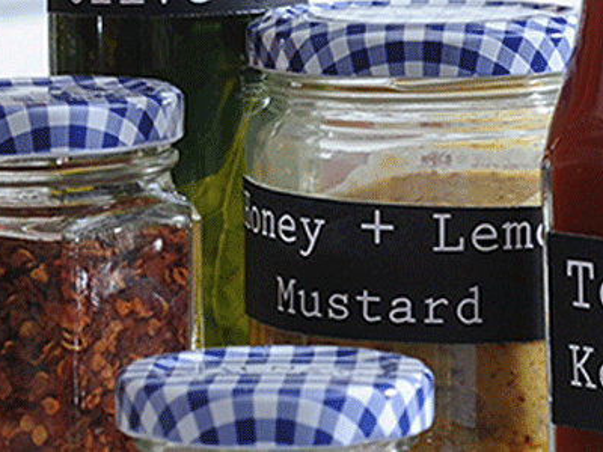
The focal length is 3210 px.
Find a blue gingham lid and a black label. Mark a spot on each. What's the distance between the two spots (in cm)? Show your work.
Blue gingham lid: at (38, 118), depth: about 65.1 cm
Black label: at (392, 268), depth: about 69.2 cm
Gap in the image plane: about 8.0 cm
Depth gap = 69.2 - 65.1 = 4.1 cm
Distance = sqrt(gap in the image plane^2 + depth gap^2) = sqrt(8.0^2 + 4.1^2) = 9.0 cm
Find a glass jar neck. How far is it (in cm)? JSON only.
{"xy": [412, 88], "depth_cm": 69.4}
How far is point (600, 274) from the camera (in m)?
0.657
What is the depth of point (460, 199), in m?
0.688
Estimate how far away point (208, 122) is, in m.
0.768
